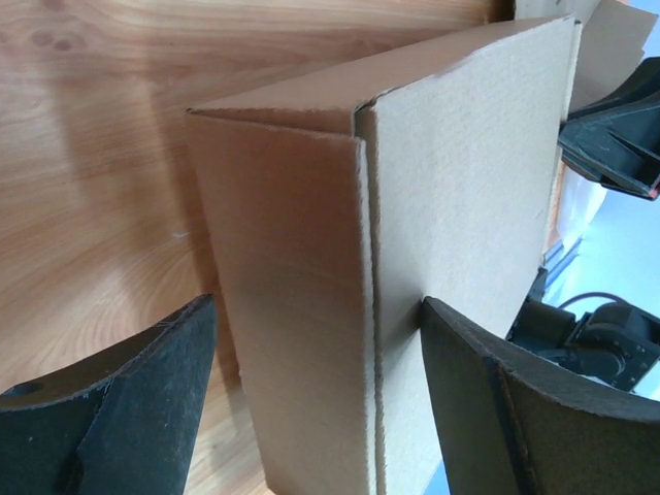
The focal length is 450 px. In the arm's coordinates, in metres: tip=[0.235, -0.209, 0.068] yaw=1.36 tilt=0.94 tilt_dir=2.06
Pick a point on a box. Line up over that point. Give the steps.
Box: pixel (375, 164)
Where the gripper would land: (317, 304)
Offset right in the image: about -0.009 m (measured parallel to the ground, though from here the point appears right of the landing spot)
Offset up in the image: about 0.050 m
Image right, in the arm's axes = (cos(yaw), sin(yaw)) = (cos(1.36), sin(1.36)) = (0.209, 0.978)
Image up, in the arm's axes = (-sin(yaw), cos(yaw)) = (-0.978, 0.209)
Move = offset right * image right + offset up * image up = -0.009 * (0.209, 0.978) + 0.050 * (-0.978, 0.209) = (-0.051, 0.002) m
Target = tip + move = (0.235, -0.209) + (-0.051, 0.002) = (0.184, -0.207) m
Length of the move = sqrt((-0.051)^2 + 0.002^2) = 0.051 m
Lined up already (within 0.02 m)? 0.051 >= 0.02, so no
